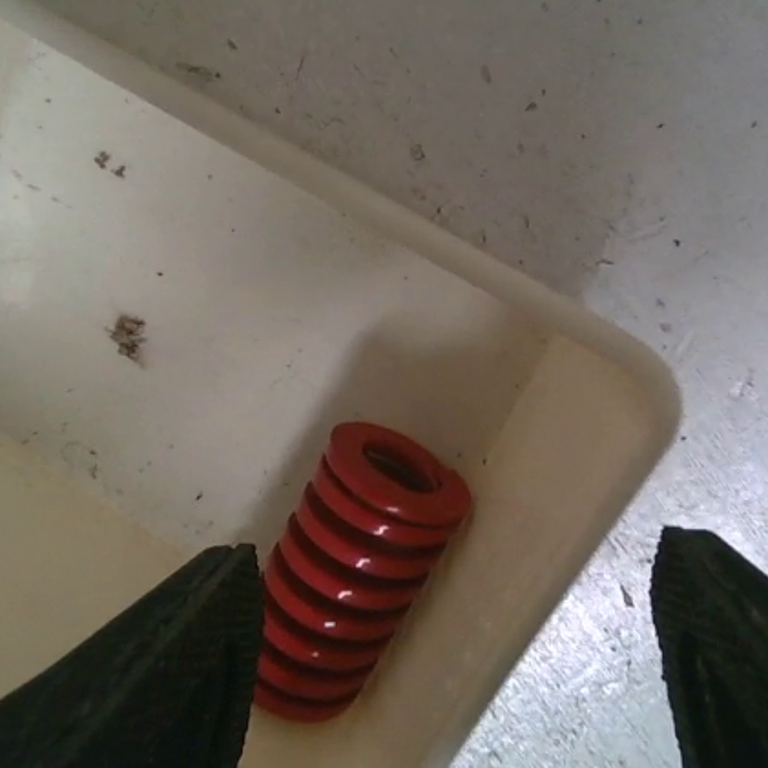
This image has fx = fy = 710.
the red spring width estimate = 1 inch
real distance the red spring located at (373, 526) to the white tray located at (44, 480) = 3 inches
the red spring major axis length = 2 inches
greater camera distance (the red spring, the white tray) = the white tray
